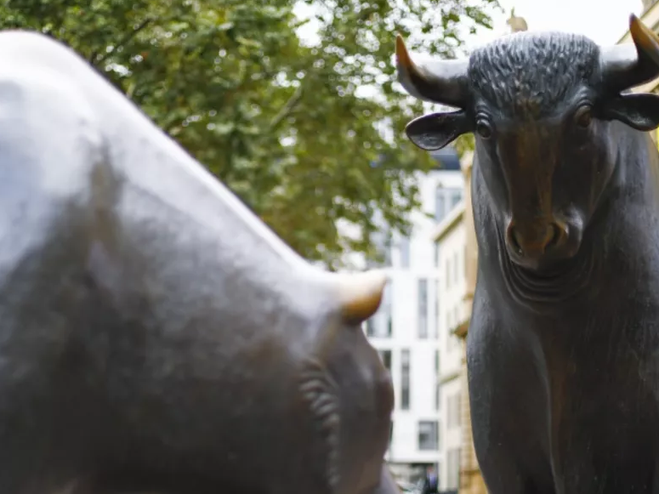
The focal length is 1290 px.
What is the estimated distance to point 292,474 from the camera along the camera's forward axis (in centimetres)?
170

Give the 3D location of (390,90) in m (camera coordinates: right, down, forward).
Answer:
(0.91, -2.32, 19.33)

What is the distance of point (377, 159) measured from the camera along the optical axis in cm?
2121

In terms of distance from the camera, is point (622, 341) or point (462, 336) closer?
point (622, 341)

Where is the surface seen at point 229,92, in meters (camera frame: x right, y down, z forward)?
(-1.38, -2.12, 17.77)

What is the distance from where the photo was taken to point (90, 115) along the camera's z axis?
5.34 feet

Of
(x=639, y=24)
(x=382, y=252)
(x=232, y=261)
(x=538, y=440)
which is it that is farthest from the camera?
(x=382, y=252)

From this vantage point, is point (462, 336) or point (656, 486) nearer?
point (656, 486)

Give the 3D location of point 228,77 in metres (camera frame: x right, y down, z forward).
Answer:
(-1.37, -2.29, 17.57)

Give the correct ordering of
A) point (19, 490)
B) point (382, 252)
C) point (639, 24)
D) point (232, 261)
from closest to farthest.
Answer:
point (19, 490) < point (232, 261) < point (639, 24) < point (382, 252)

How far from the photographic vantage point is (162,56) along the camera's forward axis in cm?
1730

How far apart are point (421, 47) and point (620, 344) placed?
14.8 m

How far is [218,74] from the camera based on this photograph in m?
17.6

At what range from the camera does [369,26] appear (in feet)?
61.5

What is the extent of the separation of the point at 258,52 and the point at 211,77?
0.86 m

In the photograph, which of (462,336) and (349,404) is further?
(462,336)

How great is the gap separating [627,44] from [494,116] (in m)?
0.53

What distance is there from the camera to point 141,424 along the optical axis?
1595 mm

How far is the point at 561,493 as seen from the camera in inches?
166

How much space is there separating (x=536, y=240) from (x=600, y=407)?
0.71 metres

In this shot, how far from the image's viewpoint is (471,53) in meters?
3.86

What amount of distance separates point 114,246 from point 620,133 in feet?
9.22

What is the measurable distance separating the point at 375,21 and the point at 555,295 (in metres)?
15.2
